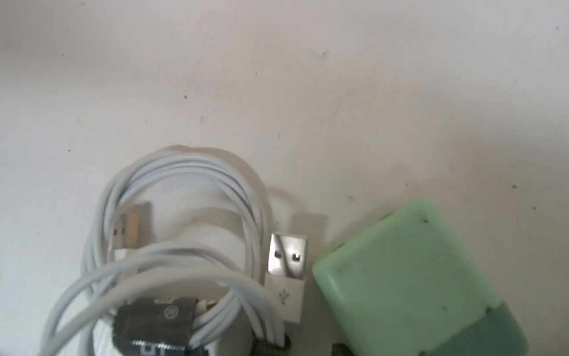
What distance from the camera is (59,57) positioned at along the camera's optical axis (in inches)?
5.02

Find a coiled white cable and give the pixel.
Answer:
(182,185)

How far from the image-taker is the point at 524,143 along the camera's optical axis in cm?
11.6

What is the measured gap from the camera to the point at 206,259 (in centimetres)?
10.4

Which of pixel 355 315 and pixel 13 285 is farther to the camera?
pixel 13 285

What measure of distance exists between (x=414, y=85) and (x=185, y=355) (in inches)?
4.90

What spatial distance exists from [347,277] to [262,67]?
85 mm

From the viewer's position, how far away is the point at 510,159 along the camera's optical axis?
115 mm

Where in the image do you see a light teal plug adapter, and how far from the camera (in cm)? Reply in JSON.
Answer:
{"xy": [413, 298], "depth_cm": 8.1}

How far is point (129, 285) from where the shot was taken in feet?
0.314

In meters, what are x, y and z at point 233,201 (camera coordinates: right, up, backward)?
(-0.019, -0.008, -0.108)

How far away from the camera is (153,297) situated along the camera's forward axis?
3.88 inches

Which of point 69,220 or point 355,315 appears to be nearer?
point 355,315

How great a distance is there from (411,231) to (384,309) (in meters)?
0.022

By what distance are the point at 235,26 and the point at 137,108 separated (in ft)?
0.174

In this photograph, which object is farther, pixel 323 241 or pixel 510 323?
pixel 323 241

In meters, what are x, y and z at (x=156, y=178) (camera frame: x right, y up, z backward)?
(-0.051, 0.000, -0.113)

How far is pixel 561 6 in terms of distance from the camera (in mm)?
127

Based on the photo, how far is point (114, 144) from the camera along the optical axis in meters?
0.119
